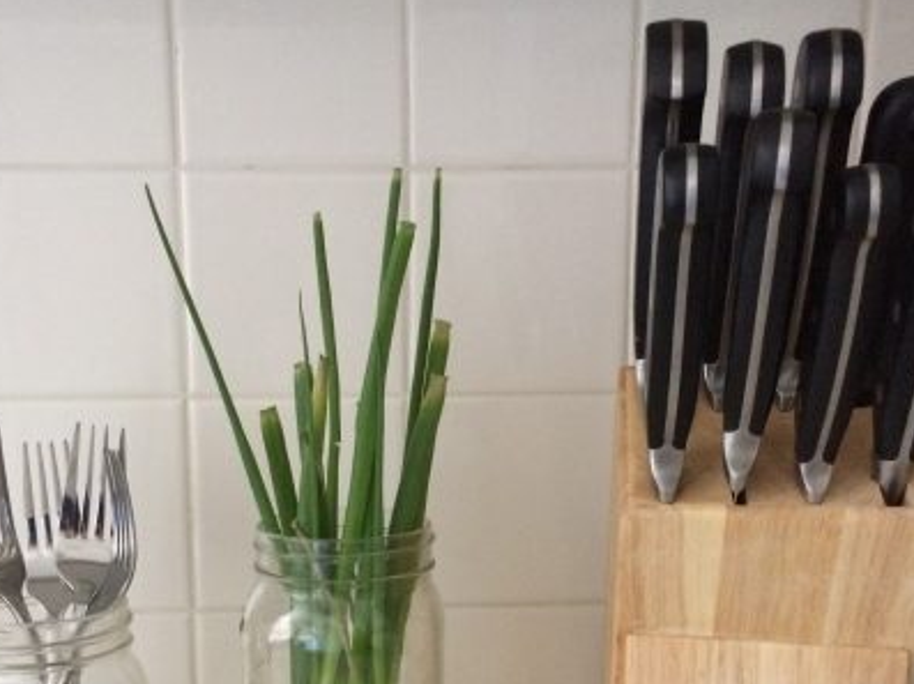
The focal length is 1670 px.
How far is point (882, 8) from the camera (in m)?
0.744
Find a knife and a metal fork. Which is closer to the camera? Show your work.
Knife: pixel (765, 275), depth ≈ 56.6 cm
Metal fork: pixel (90, 558), depth ≈ 69.0 cm
Depths: 56.6 < 69.0
Answer: knife
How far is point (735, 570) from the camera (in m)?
0.612
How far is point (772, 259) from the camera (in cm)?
56.3
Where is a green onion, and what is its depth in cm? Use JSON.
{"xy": [346, 572], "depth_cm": 65.3}
